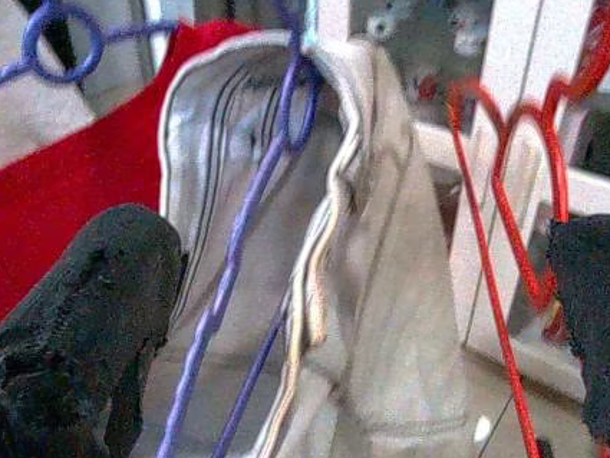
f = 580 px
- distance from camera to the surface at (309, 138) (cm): 25
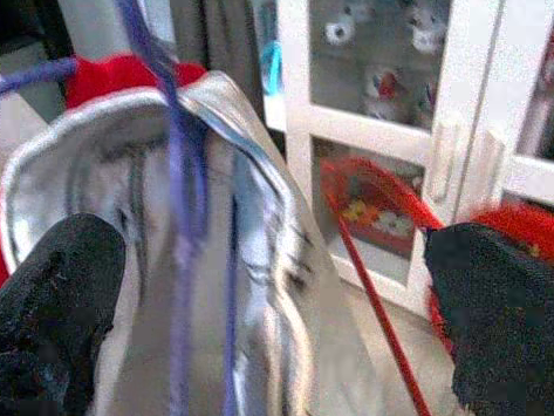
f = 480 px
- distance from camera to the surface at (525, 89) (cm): 65
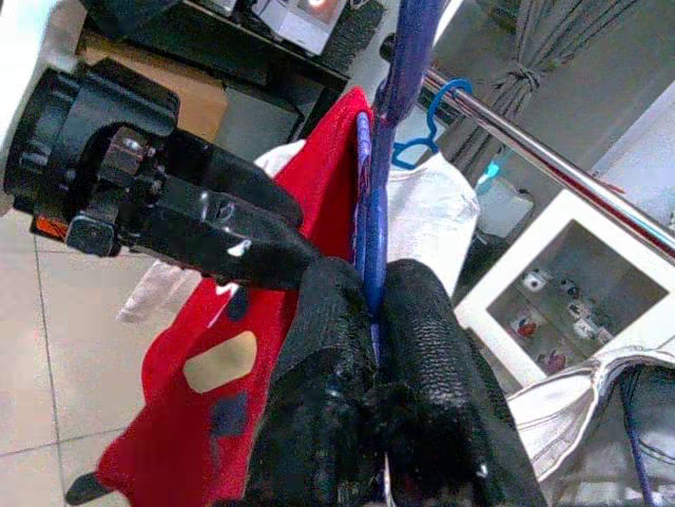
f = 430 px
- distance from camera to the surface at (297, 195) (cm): 19
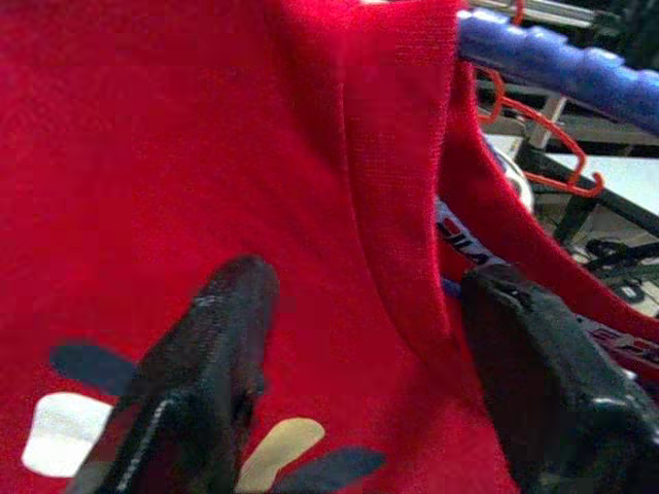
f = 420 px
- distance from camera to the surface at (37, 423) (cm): 13
